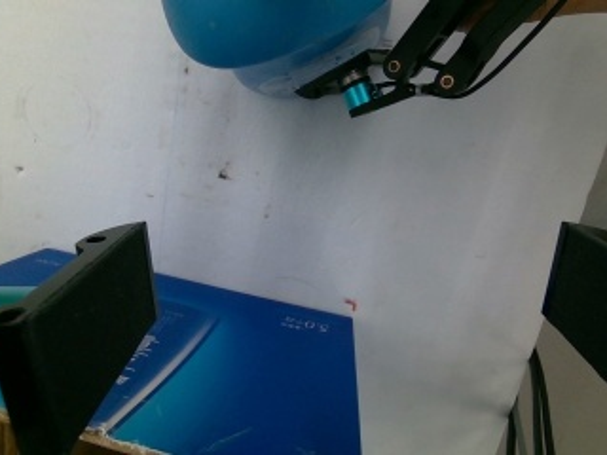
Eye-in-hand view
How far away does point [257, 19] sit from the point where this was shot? 12.2 cm
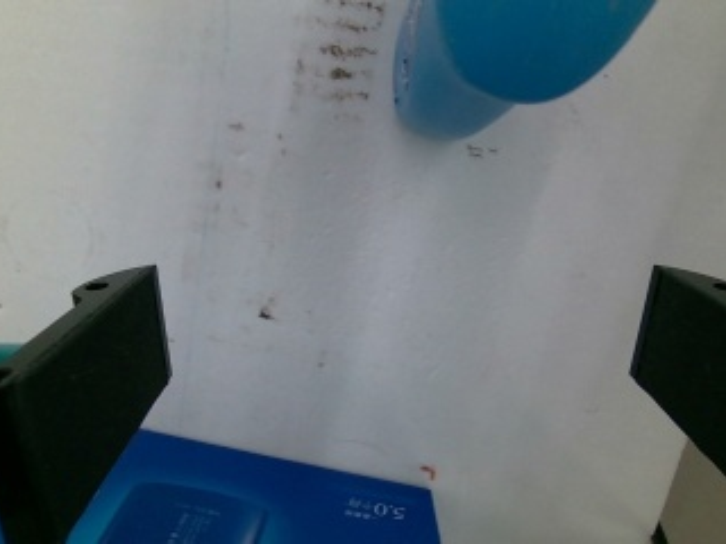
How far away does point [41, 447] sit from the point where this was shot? 6.2 cm
